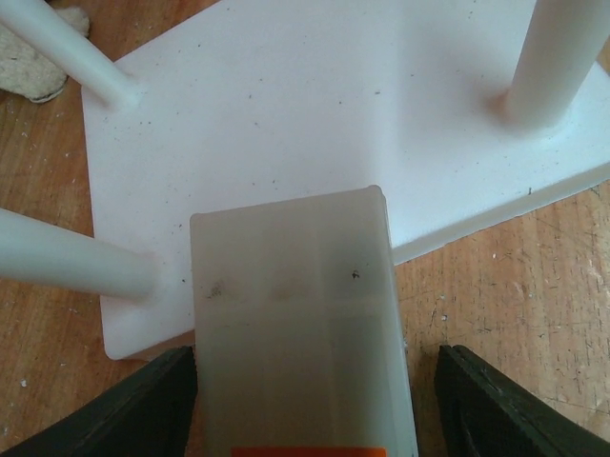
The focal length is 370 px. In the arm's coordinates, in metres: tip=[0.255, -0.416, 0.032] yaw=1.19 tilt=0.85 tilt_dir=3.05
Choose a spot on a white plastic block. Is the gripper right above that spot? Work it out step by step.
White plastic block: pixel (301, 367)
Where the gripper would land: (314, 363)
Gap right in the image ≈ 0.003 m
Gap up in the image ≈ -0.001 m
Image right, in the arm's axes = (cos(yaw), sin(yaw)) = (cos(1.19), sin(1.19)) = (0.372, 0.928)
Image up, in the arm's axes = (-sin(yaw), cos(yaw)) = (-0.928, 0.372)
Move = gap right · image right + gap up · image up = 0.003 · (0.372, 0.928) + (-0.001) · (-0.928, 0.372) = (0.002, 0.002) m
New position = tip + move = (0.255, -0.416) + (0.002, 0.002) = (0.257, -0.414) m
Length of the move = √(0.002² + 0.002²) = 0.003 m
Lined up (within 0.02 m)? 0.003 < 0.02, so yes
